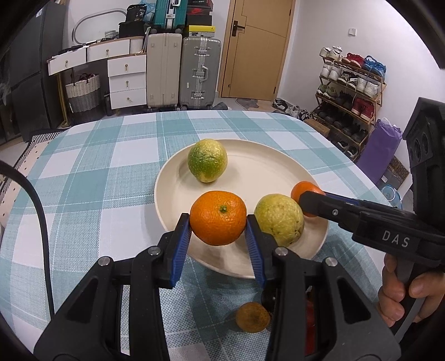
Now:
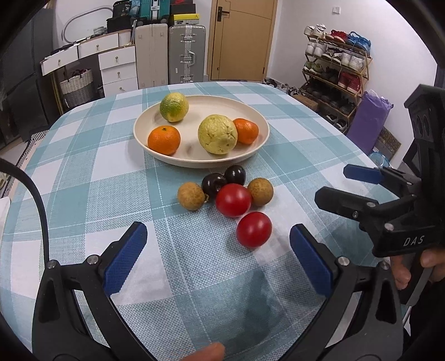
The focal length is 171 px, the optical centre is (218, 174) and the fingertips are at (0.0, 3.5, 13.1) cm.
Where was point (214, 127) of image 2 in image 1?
[282, 222]
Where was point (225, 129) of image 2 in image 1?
[294, 226]
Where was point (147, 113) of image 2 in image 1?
[170, 165]
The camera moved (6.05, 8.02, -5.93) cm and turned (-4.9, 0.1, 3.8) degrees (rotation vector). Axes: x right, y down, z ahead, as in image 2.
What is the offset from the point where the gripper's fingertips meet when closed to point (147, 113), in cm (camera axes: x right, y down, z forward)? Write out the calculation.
In image 1: (170, 165)
Lens distortion: too large to triangulate
Estimated depth ~ 26.1 cm
Right of the camera ~ -12.0 cm
Down from the camera ~ -10.3 cm
Offset = (right, down, depth) - fingertips = (-12.0, -10.3, 26.1) - (0.0, 3.5, 13.1) = (-12.0, -13.8, 13.0) cm
Between the fingers? no
